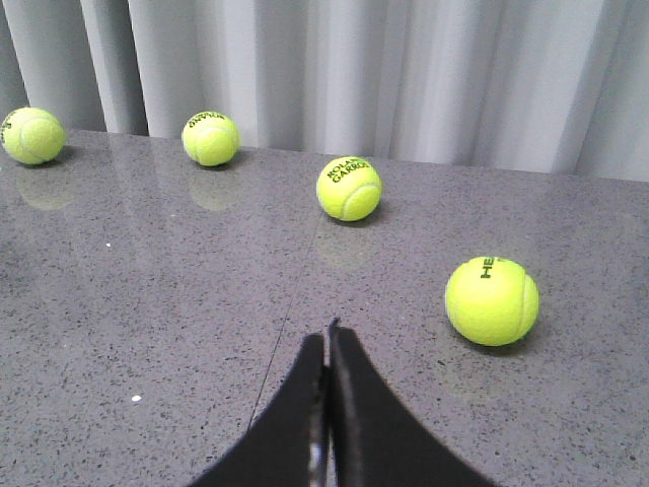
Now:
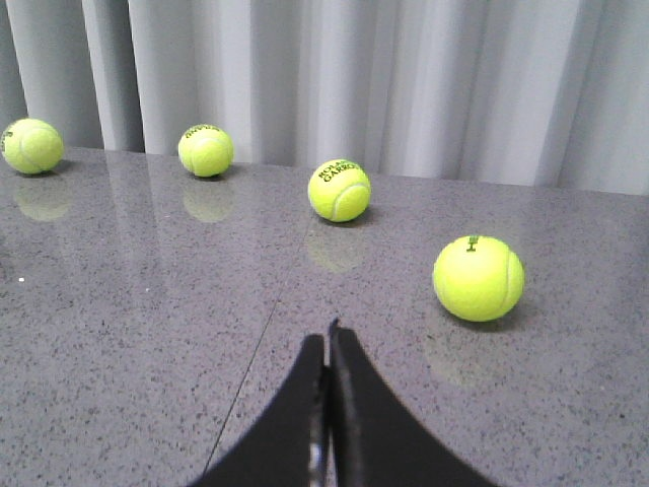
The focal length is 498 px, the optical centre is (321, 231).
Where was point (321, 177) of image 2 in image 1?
[330, 176]
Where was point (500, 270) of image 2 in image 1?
[515, 298]
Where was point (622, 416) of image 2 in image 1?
[632, 458]
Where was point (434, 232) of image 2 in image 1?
[446, 233]
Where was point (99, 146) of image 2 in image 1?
[102, 128]
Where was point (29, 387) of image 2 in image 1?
[41, 424]
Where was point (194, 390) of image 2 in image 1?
[203, 428]
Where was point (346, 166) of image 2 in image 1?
[356, 166]
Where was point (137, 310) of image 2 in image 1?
[145, 332]
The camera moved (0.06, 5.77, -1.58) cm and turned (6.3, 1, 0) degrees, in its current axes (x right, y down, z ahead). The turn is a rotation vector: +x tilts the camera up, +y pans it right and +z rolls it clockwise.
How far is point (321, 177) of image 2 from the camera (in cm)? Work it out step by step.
In image 1: (330, 176)
Lens distortion: small
With the camera's turn undone = (330, 176) rotated by (-6.3, -1, 0) degrees = (321, 231)
Parallax in y = 231 - 177 = 54 px
Pixels from centre = 231 - 231 = 0 px
Depth = (focal length × move down - pixels from centre × move ahead) / parallax = (498 × 5.77 - 0 × (-1.58)) / 54 = (2873.46 - 0) / 54 = 2873.46 / 54 = 53.2 cm
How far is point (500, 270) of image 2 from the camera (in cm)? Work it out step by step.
In image 1: (515, 298)
Lens distortion: small
With the camera's turn undone = (515, 298) rotated by (-6.3, -1, 0) degrees = (509, 354)
Parallax in y = 354 - 270 = 84 px
Pixels from centre = 354 - 231 = 123 px
Depth = (focal length × move down - pixels from centre × move ahead) / parallax = (498 × 5.77 - 123 × (-1.58)) / 84 = (2873.46 - (-194.34)) / 84 = 3067.8 / 84 = 36.5 cm
